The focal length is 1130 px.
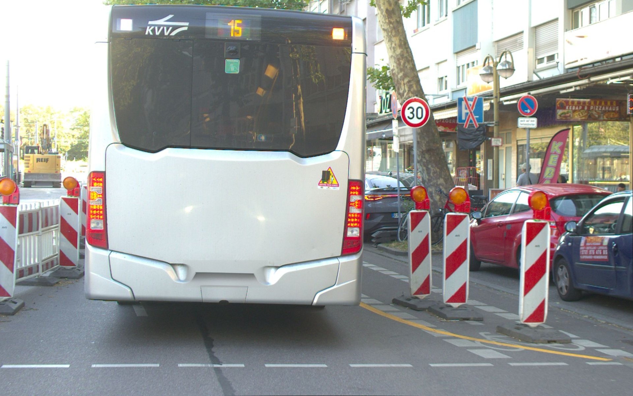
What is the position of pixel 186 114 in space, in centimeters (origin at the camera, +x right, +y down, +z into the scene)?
(-110, -68, 972)

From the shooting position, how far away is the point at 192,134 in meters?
9.76

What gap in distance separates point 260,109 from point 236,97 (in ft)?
0.79

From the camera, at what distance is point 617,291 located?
13315 mm

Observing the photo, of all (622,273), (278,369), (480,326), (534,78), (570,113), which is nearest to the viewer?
(278,369)

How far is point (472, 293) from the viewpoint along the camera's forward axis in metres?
15.5

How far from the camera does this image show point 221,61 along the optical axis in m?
9.75

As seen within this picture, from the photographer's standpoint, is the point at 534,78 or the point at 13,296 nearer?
the point at 13,296

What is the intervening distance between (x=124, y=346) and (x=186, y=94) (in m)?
2.32

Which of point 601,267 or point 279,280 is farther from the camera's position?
point 601,267

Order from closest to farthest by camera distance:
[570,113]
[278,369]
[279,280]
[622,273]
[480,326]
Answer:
[278,369] < [279,280] < [480,326] < [622,273] < [570,113]

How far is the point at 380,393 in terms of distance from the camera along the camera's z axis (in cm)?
828

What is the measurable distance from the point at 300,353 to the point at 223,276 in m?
1.01

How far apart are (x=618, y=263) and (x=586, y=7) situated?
1694cm

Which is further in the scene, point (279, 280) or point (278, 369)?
point (279, 280)

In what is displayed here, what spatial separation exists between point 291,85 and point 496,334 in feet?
12.3

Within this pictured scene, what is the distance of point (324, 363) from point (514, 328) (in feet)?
9.64

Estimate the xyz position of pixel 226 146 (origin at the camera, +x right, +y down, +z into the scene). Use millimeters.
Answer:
(-763, -407, 9748)

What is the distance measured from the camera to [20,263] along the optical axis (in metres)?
12.6

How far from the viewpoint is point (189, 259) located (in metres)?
9.76

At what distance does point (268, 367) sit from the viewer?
9269 millimetres

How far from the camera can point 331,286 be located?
988cm

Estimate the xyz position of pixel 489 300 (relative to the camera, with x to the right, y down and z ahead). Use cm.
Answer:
(231, 140, 1491)
